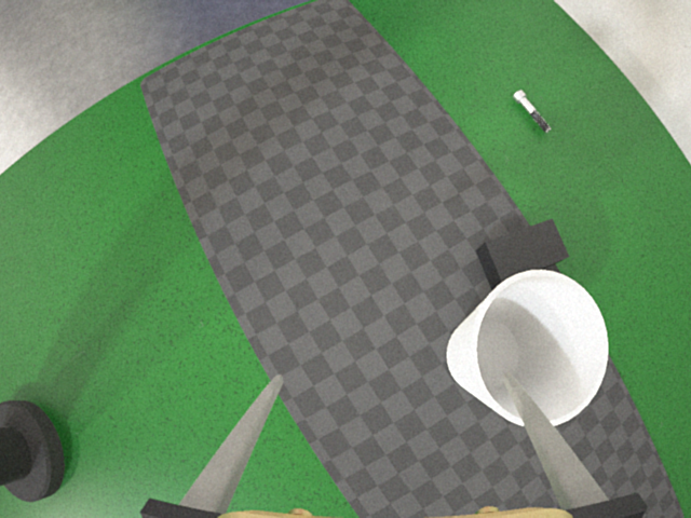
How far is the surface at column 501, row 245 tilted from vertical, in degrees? 90
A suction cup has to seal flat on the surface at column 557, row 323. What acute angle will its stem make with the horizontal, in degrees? 8
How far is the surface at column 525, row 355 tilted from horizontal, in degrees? 82
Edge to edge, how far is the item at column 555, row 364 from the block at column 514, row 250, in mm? 17
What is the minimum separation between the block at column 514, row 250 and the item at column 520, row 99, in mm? 97
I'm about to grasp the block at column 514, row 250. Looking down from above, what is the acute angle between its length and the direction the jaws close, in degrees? 19
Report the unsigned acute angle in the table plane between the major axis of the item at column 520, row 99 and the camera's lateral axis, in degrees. 58
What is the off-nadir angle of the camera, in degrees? 15
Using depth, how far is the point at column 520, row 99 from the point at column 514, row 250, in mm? 160
